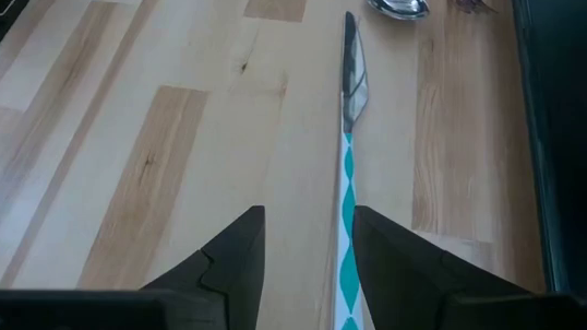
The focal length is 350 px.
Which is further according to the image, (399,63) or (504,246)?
(399,63)

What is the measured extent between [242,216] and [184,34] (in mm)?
212

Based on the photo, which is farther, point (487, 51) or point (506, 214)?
point (487, 51)

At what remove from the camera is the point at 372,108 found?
0.772 feet

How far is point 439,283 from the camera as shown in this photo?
0.208 ft

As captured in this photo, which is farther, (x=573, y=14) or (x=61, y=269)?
(x=573, y=14)

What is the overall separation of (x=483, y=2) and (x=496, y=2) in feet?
0.033

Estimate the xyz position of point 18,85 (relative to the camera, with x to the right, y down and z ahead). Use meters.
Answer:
(-0.200, -0.057, 0.243)

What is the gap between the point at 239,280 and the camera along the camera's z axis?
6.6 cm

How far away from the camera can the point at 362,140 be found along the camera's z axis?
0.740 ft

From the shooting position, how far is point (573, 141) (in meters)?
0.211

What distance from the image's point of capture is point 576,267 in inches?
7.03

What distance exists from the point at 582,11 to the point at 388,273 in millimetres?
292

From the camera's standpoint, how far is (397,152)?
0.730 ft

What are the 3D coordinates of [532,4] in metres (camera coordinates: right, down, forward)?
(0.175, -0.117, 0.264)

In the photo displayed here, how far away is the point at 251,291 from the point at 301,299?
0.116 m

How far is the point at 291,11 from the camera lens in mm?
272

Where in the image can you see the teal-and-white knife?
(347, 221)
